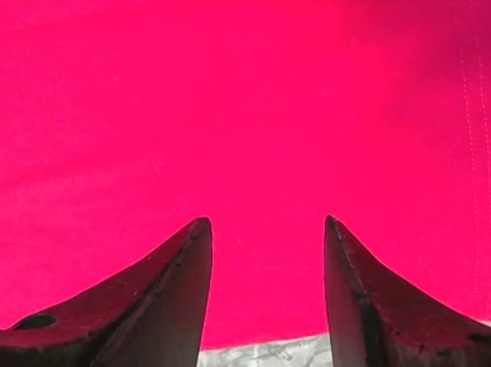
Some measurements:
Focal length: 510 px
- What forward distance along the gripper's pointing direction separates the fingertips from the red cloth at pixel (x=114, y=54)?
- 9.4 cm.
- Does the red cloth appear on the left or right relative to the tool tip?
- Left.
